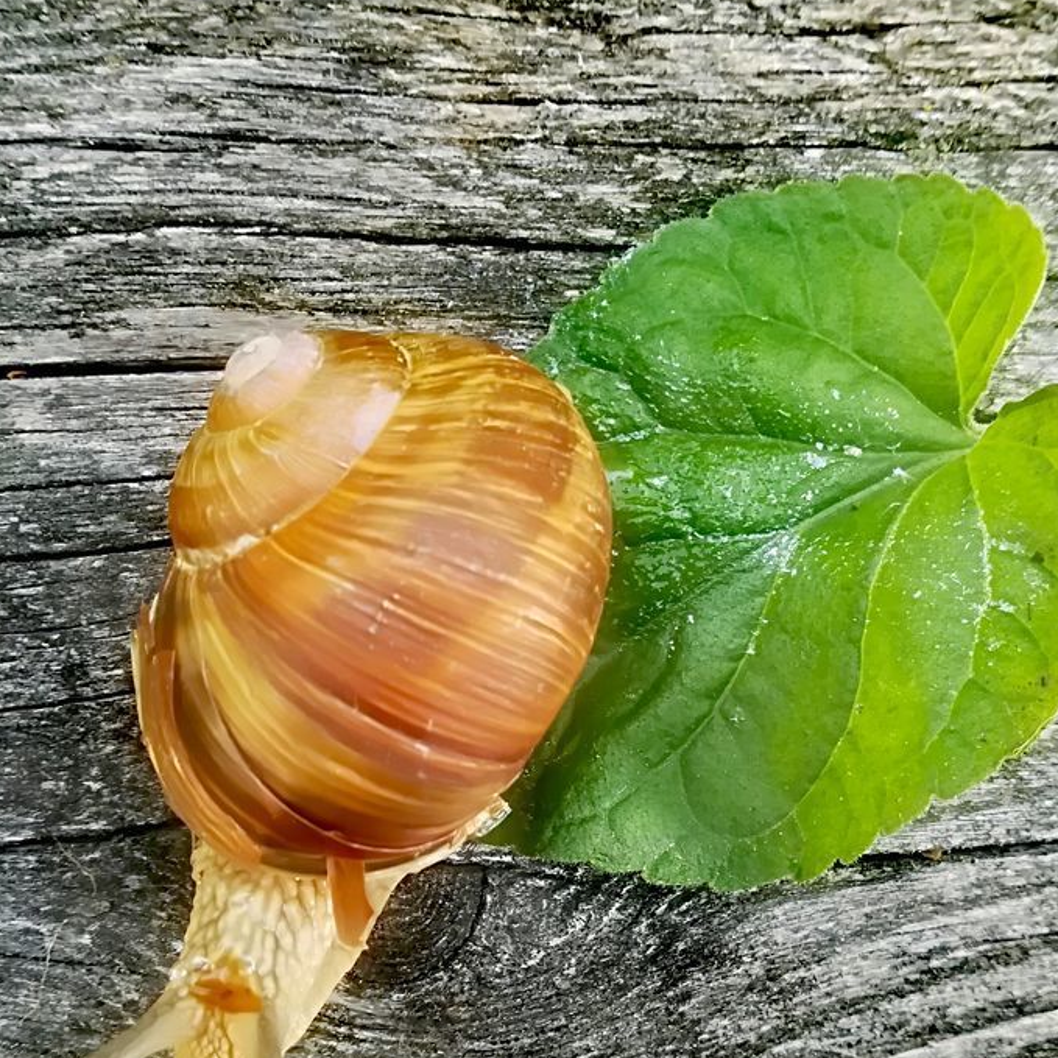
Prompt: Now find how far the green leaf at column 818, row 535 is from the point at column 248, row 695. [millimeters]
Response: Around 41 mm.

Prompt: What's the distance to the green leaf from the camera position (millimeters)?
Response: Around 131 mm.

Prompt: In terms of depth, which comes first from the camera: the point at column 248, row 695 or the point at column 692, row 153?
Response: The point at column 248, row 695.

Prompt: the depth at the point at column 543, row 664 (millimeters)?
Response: Around 121 mm.

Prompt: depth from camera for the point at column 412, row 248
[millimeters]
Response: Around 140 mm.

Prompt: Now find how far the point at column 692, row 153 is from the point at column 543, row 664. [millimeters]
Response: Around 44 mm.

